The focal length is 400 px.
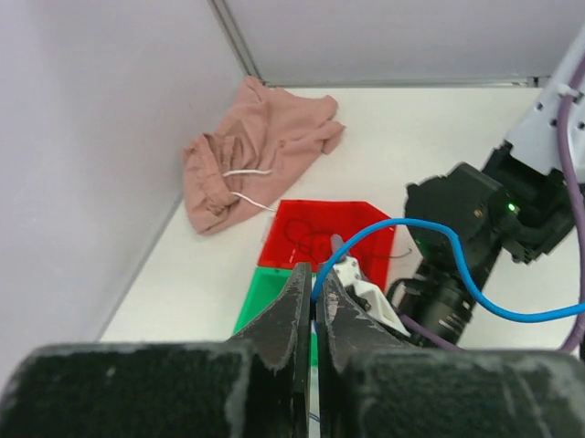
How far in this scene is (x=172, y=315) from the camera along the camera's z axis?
2.213 ft

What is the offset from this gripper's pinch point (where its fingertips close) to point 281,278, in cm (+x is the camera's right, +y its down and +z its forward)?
(-2.2, 6.6, 41.4)

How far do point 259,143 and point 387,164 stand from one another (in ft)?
0.851

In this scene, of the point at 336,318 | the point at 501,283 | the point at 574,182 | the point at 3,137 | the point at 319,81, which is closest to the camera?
the point at 336,318

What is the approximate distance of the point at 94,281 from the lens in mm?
706

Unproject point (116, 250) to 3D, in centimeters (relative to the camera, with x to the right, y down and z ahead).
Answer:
(-31.7, 5.7, 73.5)

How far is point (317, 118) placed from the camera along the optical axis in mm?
789

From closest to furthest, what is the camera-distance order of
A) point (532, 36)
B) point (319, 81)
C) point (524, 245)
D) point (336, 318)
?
point (336, 318), point (524, 245), point (532, 36), point (319, 81)

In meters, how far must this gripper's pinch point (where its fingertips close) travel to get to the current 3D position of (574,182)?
0.238

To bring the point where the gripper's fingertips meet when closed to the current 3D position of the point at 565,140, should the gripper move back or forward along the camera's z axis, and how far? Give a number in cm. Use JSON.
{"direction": "forward", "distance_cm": 12.4}

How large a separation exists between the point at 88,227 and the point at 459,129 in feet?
2.183

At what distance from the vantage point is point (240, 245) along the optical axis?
0.707m

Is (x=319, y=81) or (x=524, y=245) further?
(x=319, y=81)

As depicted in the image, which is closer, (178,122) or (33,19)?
(33,19)

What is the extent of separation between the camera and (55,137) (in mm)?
619

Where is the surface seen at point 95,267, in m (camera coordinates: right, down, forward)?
(-0.338, 0.084, 0.703)

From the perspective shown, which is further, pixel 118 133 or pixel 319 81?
pixel 319 81

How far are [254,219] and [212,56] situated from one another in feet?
1.371

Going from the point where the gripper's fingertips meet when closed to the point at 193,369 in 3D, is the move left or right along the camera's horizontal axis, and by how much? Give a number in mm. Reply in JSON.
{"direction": "left", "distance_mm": 17}

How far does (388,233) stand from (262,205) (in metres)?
0.251

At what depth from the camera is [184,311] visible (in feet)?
2.200

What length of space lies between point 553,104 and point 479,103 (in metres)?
0.471

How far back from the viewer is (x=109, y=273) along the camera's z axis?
28.67 inches

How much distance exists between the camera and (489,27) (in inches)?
28.06

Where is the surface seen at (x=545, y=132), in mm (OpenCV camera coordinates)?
(193, -66, 287)

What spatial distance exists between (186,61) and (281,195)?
0.358 metres

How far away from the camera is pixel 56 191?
2.067 ft
